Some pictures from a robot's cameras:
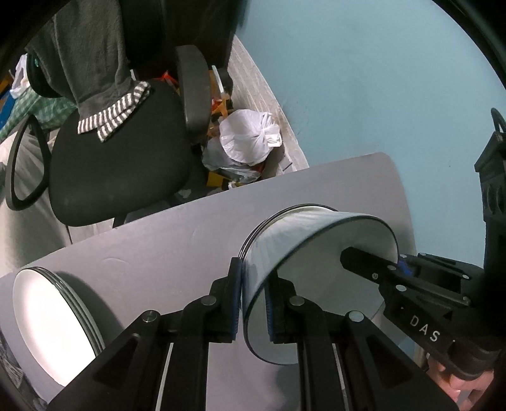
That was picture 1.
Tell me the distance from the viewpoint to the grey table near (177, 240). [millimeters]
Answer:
194 millimetres.
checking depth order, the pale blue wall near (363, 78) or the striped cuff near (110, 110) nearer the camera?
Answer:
The pale blue wall.
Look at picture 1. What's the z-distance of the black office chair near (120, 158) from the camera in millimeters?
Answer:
389 millimetres.
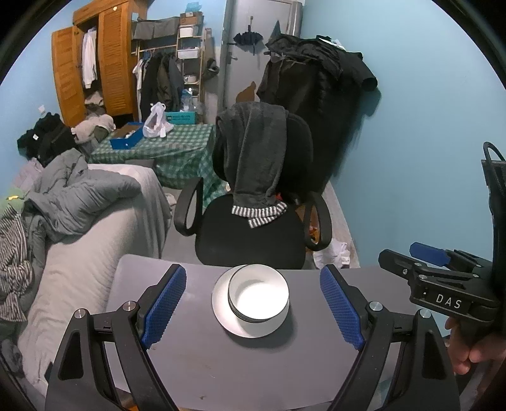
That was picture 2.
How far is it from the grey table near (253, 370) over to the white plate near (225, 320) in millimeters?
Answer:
141 millimetres.
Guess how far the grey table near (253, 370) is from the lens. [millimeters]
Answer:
319 millimetres.
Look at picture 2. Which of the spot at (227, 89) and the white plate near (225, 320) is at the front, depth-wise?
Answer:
The white plate near (225, 320).
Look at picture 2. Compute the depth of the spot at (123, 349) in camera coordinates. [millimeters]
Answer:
48 millimetres.
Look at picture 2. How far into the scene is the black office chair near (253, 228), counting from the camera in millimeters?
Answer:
841 millimetres.
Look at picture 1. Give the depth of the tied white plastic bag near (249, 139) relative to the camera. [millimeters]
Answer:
603 millimetres.
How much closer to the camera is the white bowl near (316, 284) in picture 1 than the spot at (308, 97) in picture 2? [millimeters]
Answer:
646 millimetres.
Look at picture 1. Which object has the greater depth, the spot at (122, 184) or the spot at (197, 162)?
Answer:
The spot at (197, 162).
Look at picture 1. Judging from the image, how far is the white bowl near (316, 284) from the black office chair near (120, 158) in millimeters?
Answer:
498 millimetres.
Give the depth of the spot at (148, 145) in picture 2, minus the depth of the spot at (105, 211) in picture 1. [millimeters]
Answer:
944 millimetres.
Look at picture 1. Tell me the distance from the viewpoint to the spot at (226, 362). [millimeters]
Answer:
185 millimetres.
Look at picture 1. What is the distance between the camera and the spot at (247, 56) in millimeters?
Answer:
597 millimetres.
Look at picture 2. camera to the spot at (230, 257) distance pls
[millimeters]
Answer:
737 millimetres.
